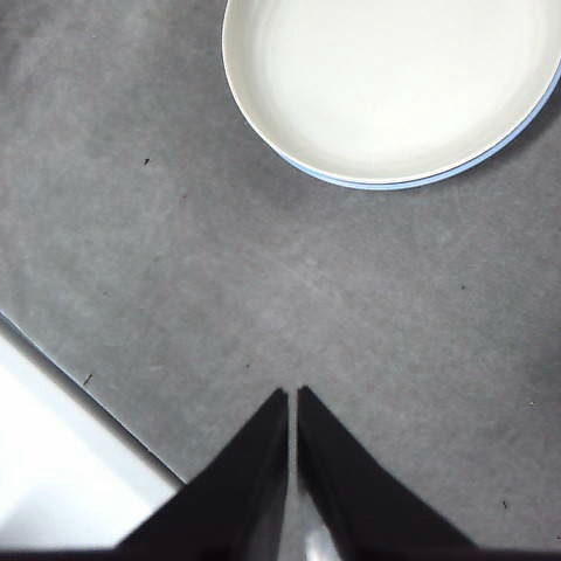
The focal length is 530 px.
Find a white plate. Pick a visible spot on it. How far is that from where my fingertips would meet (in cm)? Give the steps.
Where the fingertips would meet: at (294, 405), depth ≈ 12.3 cm
White plate: at (378, 94), depth ≈ 33.7 cm
Forward = object depth − fingertip depth = 33.7 − 12.3 = 21.4 cm
Right of the fingertips ≈ 5.5 cm
Down from the fingertips ≈ -14.8 cm
Straight-line distance = √(forward² + right² + down²) = √(21.4² + 5.5² + (-14.8)²) = 26.6 cm
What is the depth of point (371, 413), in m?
0.304
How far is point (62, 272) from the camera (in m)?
0.380
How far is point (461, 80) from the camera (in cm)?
32.2
